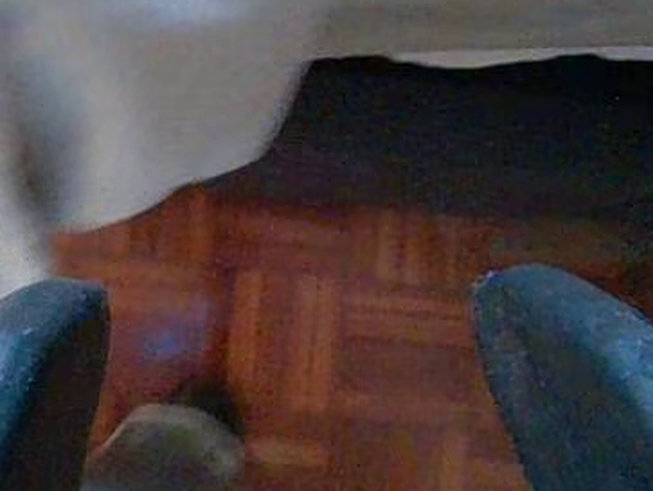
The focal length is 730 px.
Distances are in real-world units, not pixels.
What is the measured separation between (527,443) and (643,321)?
0.070 feet

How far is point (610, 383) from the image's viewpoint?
0.071 m

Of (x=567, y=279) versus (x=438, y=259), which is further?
(x=438, y=259)

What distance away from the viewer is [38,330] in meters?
0.075

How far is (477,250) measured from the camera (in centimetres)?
73.4

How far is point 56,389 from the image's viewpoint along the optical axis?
75mm

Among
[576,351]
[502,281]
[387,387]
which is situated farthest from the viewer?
[387,387]

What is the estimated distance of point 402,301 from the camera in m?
0.719

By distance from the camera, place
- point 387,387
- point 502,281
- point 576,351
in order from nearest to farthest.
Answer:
point 576,351
point 502,281
point 387,387

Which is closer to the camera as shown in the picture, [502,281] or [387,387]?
[502,281]

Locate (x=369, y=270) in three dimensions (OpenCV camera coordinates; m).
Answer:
(0.041, 0.025, 0.716)

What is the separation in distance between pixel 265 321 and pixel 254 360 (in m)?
0.039

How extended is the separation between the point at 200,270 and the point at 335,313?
13.7 cm

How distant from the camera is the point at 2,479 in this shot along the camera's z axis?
61 mm

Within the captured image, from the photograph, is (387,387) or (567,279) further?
(387,387)

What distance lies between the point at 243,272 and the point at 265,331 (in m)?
0.061

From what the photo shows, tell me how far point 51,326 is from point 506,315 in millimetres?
57

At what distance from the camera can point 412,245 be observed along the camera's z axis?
2.371ft

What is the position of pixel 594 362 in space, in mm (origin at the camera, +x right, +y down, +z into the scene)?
(27, 12, 74)

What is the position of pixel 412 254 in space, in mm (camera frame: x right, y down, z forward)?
(83, 9, 723)

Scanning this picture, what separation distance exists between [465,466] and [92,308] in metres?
0.684

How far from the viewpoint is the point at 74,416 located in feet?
0.273

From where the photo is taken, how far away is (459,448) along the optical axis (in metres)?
0.722
